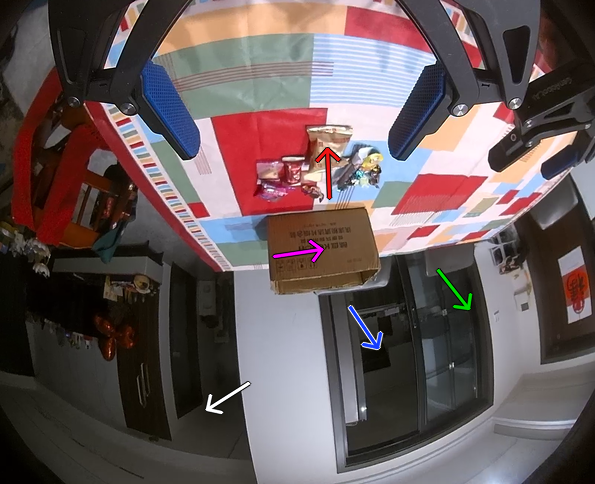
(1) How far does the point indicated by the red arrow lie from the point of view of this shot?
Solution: ~0.31 metres.
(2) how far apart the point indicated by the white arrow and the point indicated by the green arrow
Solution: ~3.75 metres.
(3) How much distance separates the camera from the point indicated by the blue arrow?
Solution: ~3.44 metres.
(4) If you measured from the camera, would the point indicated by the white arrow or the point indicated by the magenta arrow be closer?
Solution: The point indicated by the magenta arrow.
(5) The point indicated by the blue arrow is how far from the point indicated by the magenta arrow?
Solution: ~3.87 metres.
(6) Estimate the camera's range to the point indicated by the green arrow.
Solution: ~1.58 metres.
